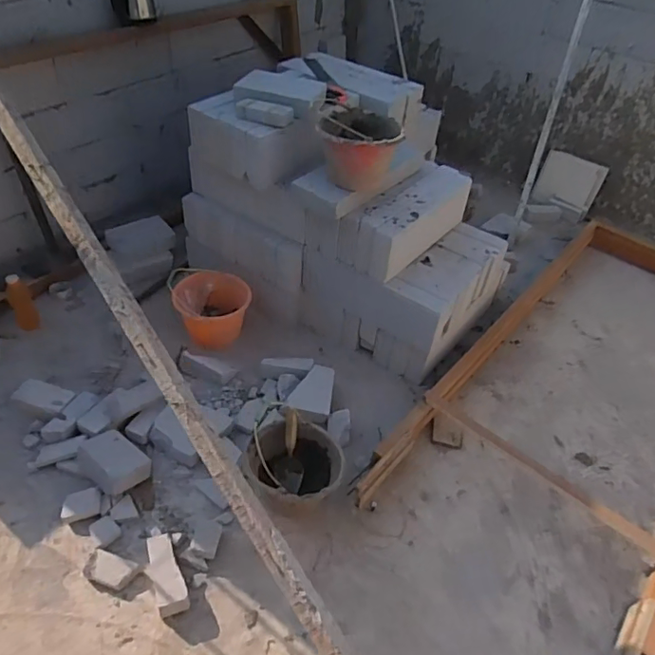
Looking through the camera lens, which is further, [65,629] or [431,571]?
[431,571]

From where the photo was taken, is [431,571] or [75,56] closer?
[431,571]

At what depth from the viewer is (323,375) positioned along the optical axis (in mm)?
1920

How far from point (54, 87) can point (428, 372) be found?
70.50 inches

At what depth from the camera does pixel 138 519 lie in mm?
1553

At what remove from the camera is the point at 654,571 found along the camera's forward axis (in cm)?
149.9

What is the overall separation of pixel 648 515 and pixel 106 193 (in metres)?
2.42

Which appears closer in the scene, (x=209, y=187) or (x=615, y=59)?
(x=209, y=187)

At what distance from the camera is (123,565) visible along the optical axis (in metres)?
1.46

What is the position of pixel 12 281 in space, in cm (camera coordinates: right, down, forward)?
(-113.3, -16.6, 193.1)

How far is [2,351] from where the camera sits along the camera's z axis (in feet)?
6.36

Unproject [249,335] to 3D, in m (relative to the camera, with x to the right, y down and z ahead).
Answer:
(-0.302, 0.031, 2.069)

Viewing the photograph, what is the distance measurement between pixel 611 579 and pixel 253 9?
2.65 metres

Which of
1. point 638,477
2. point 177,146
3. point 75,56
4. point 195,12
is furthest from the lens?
point 177,146

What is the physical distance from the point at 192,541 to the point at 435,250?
126.1 cm

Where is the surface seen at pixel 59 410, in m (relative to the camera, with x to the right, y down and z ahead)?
(-0.878, 0.272, 1.755)

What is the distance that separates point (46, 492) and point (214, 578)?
1.825ft

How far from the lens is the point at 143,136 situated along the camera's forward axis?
7.766 feet

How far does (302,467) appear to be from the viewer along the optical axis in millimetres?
1621

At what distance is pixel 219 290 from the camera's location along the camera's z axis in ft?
6.65

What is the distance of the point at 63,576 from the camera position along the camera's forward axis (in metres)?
1.42

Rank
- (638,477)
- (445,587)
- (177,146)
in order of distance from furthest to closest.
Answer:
(177,146) > (638,477) > (445,587)

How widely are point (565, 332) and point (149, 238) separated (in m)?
1.81
